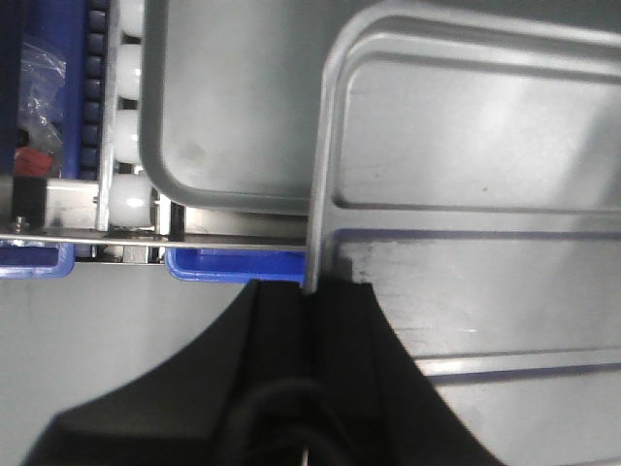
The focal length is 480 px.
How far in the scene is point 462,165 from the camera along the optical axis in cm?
14.8

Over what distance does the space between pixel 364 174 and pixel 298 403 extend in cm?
7.7

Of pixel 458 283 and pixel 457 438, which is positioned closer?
pixel 457 438

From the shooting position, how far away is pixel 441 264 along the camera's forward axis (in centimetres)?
15.2

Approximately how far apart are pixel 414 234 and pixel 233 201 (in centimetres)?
14.7

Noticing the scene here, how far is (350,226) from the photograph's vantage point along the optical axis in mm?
138

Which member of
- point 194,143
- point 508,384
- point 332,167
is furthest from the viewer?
point 194,143

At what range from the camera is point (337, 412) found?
0.236 feet

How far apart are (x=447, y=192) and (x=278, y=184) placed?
0.511 feet

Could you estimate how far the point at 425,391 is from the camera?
0.077m

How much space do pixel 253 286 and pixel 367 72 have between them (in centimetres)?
6.8

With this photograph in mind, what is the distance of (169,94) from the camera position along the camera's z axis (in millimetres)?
267

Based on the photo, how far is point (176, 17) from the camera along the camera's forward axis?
29.1cm

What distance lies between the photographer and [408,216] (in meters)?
0.144

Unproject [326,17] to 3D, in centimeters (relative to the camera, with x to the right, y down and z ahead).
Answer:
(1.7, -12.1, 30.0)

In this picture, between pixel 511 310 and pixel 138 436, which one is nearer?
pixel 138 436

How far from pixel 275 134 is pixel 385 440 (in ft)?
0.816

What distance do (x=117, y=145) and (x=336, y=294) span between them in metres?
0.231

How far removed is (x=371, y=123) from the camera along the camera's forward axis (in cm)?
13.8

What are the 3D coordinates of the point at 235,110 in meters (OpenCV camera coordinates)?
(-0.038, -0.060, 0.284)

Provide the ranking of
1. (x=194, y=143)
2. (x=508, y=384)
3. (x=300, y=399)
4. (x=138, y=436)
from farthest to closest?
(x=194, y=143) > (x=508, y=384) > (x=300, y=399) > (x=138, y=436)

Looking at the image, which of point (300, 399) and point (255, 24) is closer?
point (300, 399)

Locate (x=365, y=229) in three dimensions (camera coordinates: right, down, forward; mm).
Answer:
(19, 5, 140)
